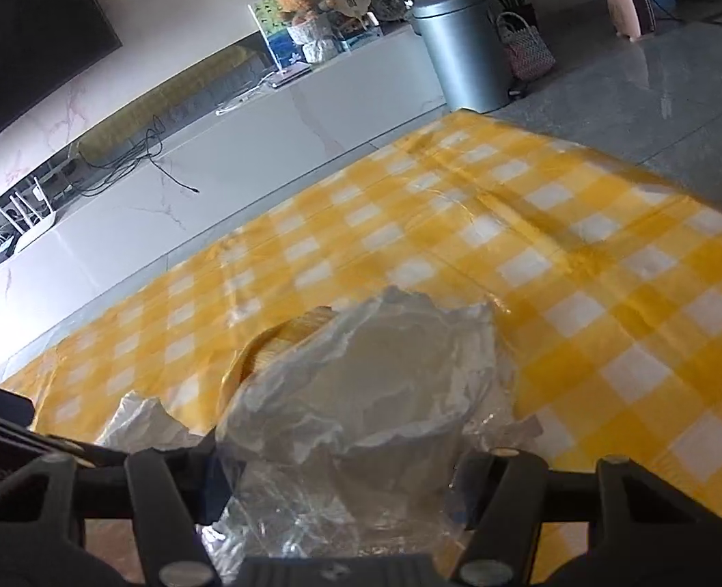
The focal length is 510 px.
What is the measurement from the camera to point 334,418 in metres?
0.09

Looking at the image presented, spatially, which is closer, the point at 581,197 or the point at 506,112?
the point at 581,197

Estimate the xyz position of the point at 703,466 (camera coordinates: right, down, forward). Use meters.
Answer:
(0.143, 0.070, 0.170)

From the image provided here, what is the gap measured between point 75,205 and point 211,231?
1.546 ft

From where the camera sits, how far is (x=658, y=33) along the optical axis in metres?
1.56

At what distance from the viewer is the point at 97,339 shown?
46.0cm

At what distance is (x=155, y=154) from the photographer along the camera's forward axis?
1489mm

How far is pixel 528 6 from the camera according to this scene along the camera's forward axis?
1580 mm

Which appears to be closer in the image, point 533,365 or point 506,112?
point 533,365

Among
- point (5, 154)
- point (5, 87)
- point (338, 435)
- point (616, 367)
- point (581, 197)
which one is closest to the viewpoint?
point (338, 435)

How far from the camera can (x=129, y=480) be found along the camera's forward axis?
8.1cm

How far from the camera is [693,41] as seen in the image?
141.5cm

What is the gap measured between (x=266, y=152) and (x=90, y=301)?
0.78 meters

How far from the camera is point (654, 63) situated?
4.503 feet

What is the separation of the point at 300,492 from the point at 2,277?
178.9 centimetres

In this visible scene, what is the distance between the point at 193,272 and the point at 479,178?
0.28 m

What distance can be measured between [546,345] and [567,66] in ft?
5.46

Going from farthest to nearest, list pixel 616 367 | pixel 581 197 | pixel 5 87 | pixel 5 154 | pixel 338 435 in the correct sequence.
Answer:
pixel 5 154, pixel 5 87, pixel 581 197, pixel 616 367, pixel 338 435

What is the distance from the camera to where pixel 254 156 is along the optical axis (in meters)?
1.54

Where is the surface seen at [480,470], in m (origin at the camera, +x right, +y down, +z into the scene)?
(0.023, 0.033, 0.090)

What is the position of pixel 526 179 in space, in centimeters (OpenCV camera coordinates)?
(12.8, -8.8, 37.6)

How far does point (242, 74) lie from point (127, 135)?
45.8 centimetres

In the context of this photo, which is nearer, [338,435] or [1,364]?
[338,435]
